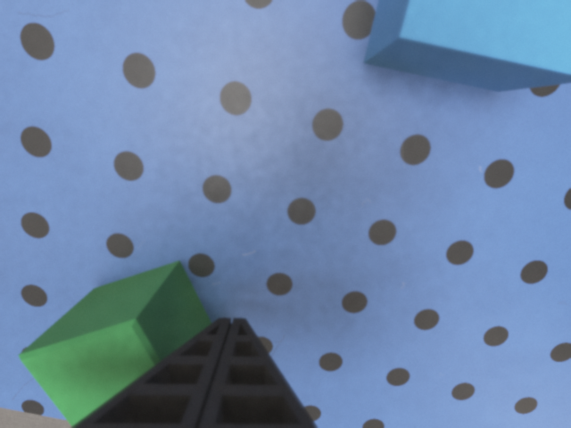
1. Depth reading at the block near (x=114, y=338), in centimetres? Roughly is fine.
8 cm.
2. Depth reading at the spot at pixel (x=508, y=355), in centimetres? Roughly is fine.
13 cm.
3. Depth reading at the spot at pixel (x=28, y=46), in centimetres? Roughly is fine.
9 cm.
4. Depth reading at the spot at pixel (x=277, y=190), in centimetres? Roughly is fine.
11 cm.
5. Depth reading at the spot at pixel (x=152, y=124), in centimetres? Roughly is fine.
10 cm.
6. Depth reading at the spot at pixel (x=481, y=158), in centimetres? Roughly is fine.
10 cm.
